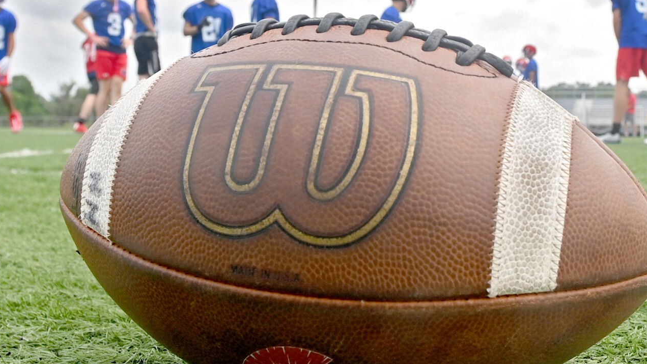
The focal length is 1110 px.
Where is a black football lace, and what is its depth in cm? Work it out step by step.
Pixel: (373, 22)
Edges: (232, 27), (513, 69)
Apparent size = √((513 − 232)² + (69 − 27)²) = 284 px
Actual size ≈ 13.1 cm
Distance from the camera = focal length × actual size ÷ apparent size = 1110 × 13.1 ÷ 284 = 51.2 cm
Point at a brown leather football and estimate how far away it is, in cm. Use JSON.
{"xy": [359, 217], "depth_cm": 45.3}
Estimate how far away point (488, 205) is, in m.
0.461
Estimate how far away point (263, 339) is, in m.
0.468
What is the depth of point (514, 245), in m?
0.460
